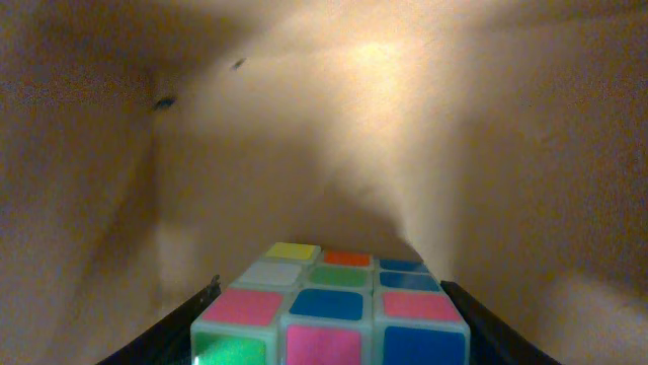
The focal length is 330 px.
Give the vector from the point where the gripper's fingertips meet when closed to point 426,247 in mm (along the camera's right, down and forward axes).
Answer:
(39, -11, 25)

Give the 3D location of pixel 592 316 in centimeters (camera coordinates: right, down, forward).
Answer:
(8.9, 4.5, 10.7)

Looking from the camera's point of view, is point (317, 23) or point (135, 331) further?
point (135, 331)

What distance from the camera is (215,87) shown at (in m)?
0.139

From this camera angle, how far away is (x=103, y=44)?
0.379ft

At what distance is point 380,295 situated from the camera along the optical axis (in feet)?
0.278

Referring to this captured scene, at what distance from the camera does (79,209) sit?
0.375 ft

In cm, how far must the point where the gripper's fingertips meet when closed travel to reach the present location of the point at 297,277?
1.0

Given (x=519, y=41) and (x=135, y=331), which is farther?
(x=135, y=331)

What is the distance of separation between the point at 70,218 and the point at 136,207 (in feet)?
0.089

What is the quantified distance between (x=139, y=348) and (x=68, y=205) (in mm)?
75

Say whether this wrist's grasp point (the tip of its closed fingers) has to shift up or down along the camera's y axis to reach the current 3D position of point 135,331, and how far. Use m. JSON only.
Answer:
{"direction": "down", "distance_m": 0.028}

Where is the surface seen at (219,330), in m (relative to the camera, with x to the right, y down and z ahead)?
(-0.021, 0.031, 0.068)

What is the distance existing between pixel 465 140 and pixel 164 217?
0.417ft

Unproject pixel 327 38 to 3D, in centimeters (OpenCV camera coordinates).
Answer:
(0.2, -5.1, 11.6)

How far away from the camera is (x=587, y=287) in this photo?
4.23 inches

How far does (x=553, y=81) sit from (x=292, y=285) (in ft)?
0.355

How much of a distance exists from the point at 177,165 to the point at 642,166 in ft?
0.558

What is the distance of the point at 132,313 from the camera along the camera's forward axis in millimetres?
136

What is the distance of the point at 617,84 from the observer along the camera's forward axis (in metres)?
0.106

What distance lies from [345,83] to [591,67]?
0.082 meters

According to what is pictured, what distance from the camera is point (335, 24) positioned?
4.24 inches

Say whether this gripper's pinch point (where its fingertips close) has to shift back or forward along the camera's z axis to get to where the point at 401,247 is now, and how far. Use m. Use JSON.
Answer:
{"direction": "forward", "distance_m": 0.027}

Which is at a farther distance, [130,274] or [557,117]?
[130,274]

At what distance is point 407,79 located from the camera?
12.1cm
